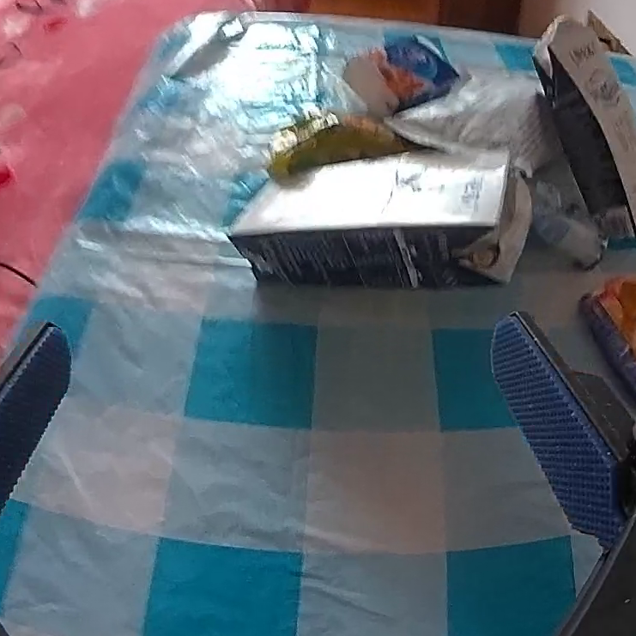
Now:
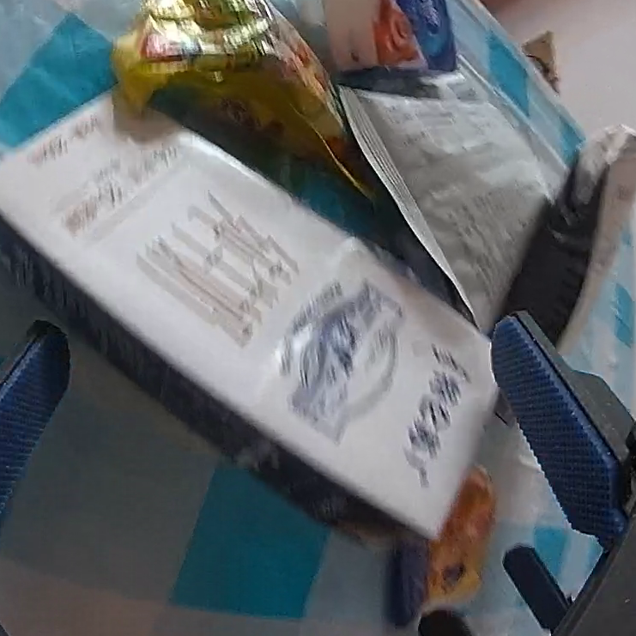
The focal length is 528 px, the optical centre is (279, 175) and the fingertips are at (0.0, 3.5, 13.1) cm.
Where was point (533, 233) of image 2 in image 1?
[538, 112]
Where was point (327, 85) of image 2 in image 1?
[377, 122]
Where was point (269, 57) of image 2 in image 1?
[337, 125]
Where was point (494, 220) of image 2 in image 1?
[505, 120]
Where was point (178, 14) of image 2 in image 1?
[285, 137]
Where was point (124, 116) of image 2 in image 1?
[283, 182]
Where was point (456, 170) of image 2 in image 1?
[469, 114]
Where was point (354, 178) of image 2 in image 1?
[419, 153]
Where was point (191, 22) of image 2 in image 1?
[292, 134]
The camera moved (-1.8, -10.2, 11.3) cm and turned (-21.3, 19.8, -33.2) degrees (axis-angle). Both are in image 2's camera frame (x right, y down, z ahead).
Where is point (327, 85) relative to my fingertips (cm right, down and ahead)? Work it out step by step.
In image 1: (377, 122)
Lens distortion: small
Without the rotation = (377, 122) rotated by (21.3, -19.8, 33.2) degrees = (276, -65)
Parallax in y = -65 - 85 = -150 px
Pixels from centre = -65 - 175 = -240 px
Depth = (focal length * move down - pixels from centre * move ahead) / parallax = (528 * (-10.2) - (-240) * 11.3) / (-150) = (-5385.6 - (-2712)) / (-150) = -2673.6 / (-150) = 17.8 cm
Right of the camera = (x - centre x) * depth / focal length = (327 - 279) * 17.8 / 528 = 1.6 cm
Down from the camera = (y - centre y) * depth / focal length = (85 - 175) * 17.8 / 528 = -3.0 cm
From the fingertips = (right, down, depth) - fingertips = (1.6, -3.0, 17.8) - (0.0, 3.5, 13.1) = (1.6, -6.5, 4.7) cm
Is that point where the fingertips would close? no
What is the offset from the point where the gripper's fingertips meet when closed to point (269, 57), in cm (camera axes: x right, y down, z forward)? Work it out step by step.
In image 1: (337, 125)
Lens distortion: small
Without the rotation = (337, 125) rotated by (21.3, -19.8, 33.2) degrees = (239, -91)
Parallax in y = -91 - 57 = -148 px
Pixels from centre = -91 - 175 = -266 px
Depth = (focal length * move down - pixels from centre * move ahead) / parallax = (528 * (-10.2) - (-266) * 11.3) / (-148) = (-5385.6 - (-3005.8)) / (-148) = -2379.8 / (-148) = 16.1 cm
Right of the camera = (x - centre x) * depth / focal length = (269 - 279) * 16.1 / 528 = -0.3 cm
Down from the camera = (y - centre y) * depth / focal length = (57 - 175) * 16.1 / 528 = -3.6 cm
From the fingertips = (right, down, depth) - fingertips = (-0.3, -3.6, 16.1) - (0.0, 3.5, 13.1) = (-0.3, -7.1, 3.0) cm
Is that point where the fingertips would close? no
